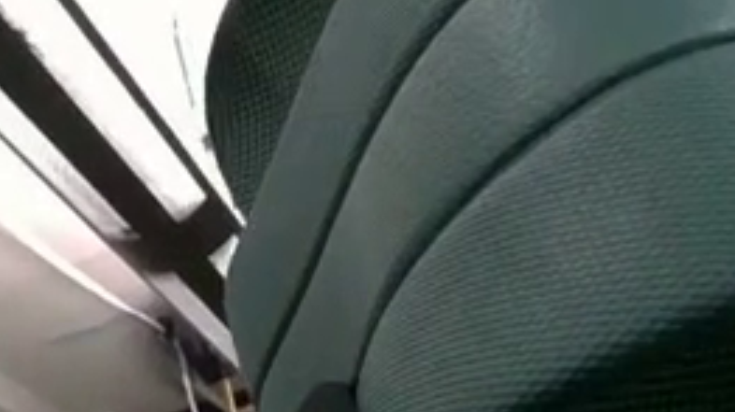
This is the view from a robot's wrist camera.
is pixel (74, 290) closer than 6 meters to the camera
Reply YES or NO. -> YES
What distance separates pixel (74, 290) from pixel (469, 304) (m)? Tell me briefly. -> My estimate is 3.06 meters.
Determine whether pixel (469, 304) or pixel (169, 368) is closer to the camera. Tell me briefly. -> Pixel (469, 304) is in front.
